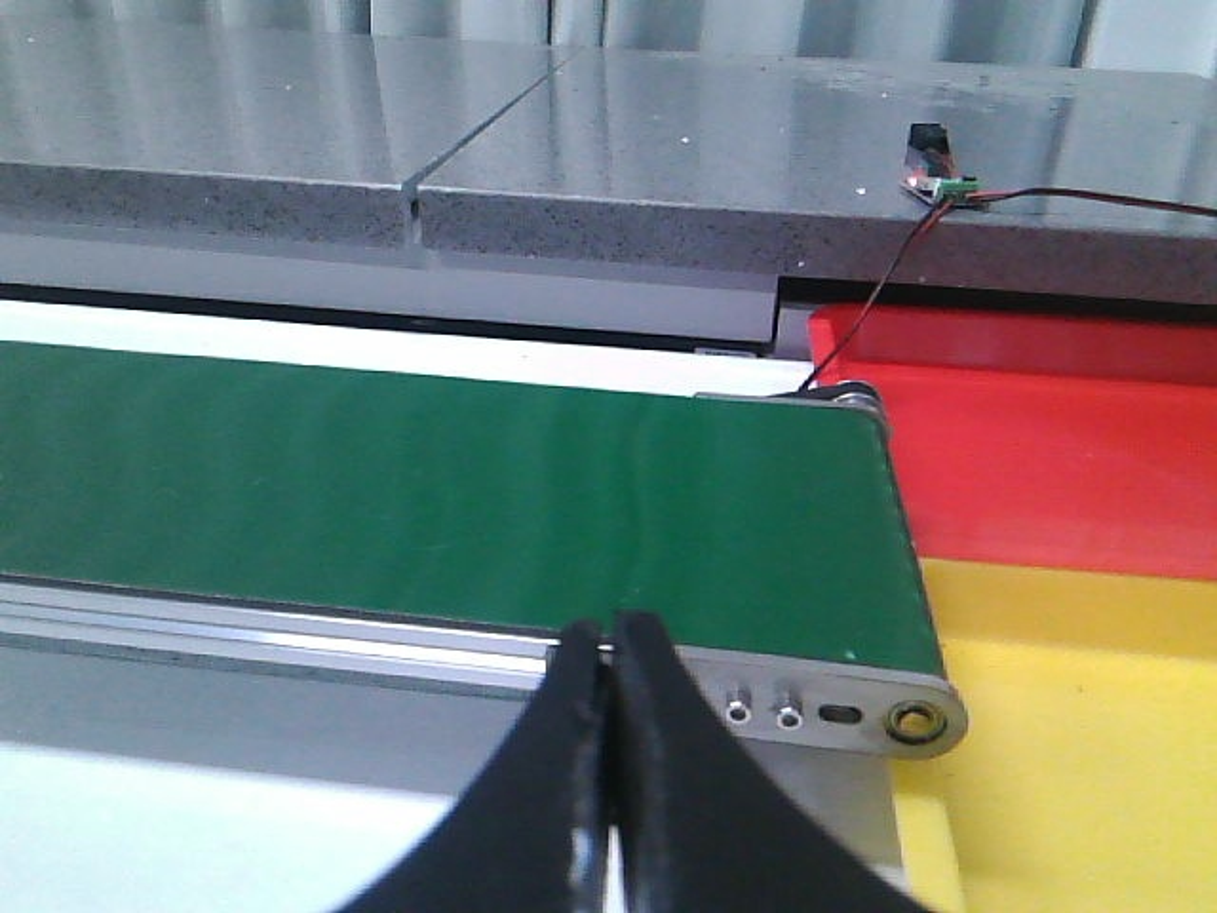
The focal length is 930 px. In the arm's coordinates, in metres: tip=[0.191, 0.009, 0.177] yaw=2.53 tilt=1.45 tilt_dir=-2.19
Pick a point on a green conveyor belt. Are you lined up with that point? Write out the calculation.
Green conveyor belt: at (518, 505)
Going straight down, the gripper lands: below the picture
Offset right in the picture ≈ -0.032 m
Offset up in the picture ≈ 0.184 m
Picture right, in the arm's axes = (cos(yaw), sin(yaw)) = (cos(2.53), sin(2.53)) = (-0.819, 0.574)
Picture up, in the arm's axes = (-sin(yaw), cos(yaw)) = (-0.574, -0.819)
Move = offset right × picture right + offset up × picture up = -0.032 × (-0.819, 0.574) + 0.184 × (-0.574, -0.819) = (-0.079, -0.169) m
Goal = tip + move = (0.191, 0.009) + (-0.079, -0.169) = (0.112, -0.160) m
Length of the move = √((-0.079)² + (-0.169)²) = 0.187 m
Lined up (within 0.02 m)? 0.187 ≥ 0.02, so no
